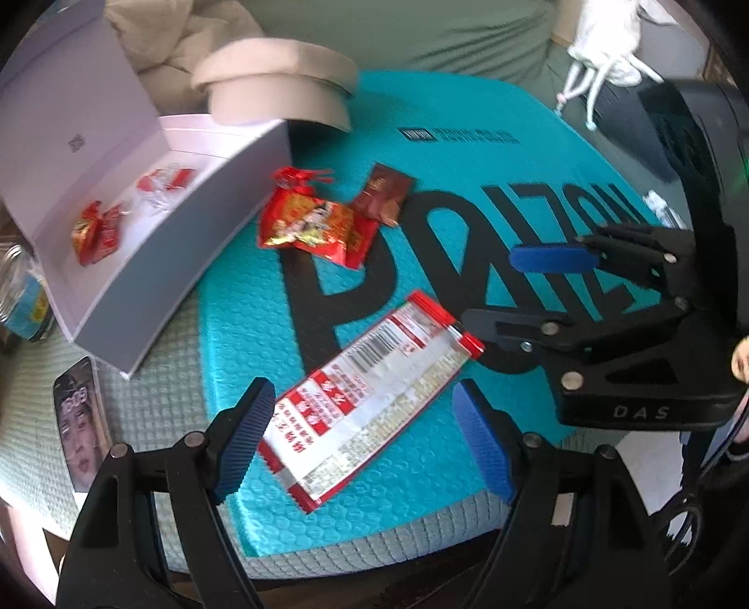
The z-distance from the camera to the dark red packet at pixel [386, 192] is 22.2 centimeters.
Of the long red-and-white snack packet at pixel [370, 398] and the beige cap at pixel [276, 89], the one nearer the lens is the long red-and-white snack packet.
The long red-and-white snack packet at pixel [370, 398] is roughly 5.3 centimeters across.
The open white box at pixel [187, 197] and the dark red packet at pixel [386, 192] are 15.0 centimeters apart.
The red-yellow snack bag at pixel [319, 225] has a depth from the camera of 18.6 centimeters.
